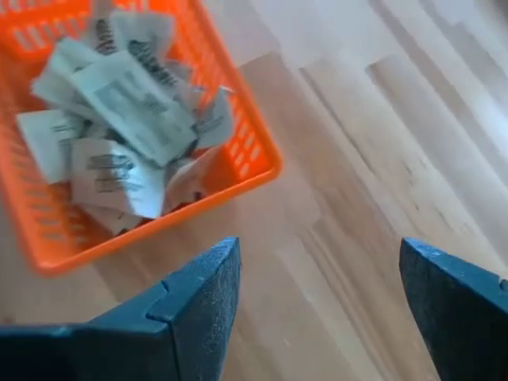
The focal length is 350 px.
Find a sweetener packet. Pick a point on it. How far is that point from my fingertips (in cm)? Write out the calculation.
Where the fingertips would meet: pixel (324, 250), depth ≈ 10.9 cm
Sweetener packet: pixel (115, 180), depth ≈ 16.8 cm
Ahead = object depth - fingertip depth = 16.8 - 10.9 = 5.9 cm
Right of the fingertips ≈ -9.7 cm
Down from the fingertips ≈ -2.4 cm
Straight-line distance = √(ahead² + right² + down²) = √(5.9² + (-9.7)² + (-2.4)²) = 11.6 cm
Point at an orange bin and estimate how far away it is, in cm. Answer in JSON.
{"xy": [5, 32], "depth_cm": 18.5}
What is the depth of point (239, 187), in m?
0.160
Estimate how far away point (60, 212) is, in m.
0.168
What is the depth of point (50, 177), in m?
0.170
